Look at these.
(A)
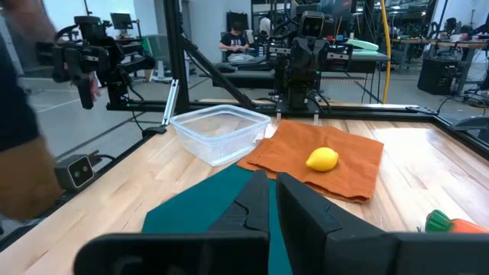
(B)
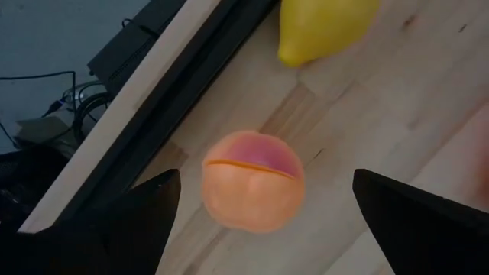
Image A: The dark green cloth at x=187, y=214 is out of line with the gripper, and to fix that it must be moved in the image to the right.
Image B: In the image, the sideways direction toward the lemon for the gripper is right.
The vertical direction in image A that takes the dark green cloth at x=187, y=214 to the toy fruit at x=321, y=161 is up.
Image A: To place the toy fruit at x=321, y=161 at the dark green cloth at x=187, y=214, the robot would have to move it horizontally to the left in the image.
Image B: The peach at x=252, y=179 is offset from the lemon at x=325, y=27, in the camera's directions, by 34 mm to the left, 70 mm down and 7 mm back.
